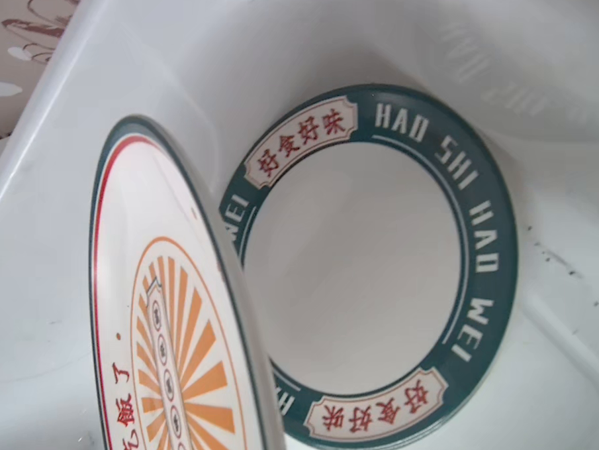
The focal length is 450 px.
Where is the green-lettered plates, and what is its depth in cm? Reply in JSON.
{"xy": [490, 280], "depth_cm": 19.5}
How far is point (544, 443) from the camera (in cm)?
20.3
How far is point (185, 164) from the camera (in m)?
0.100
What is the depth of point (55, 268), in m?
0.261
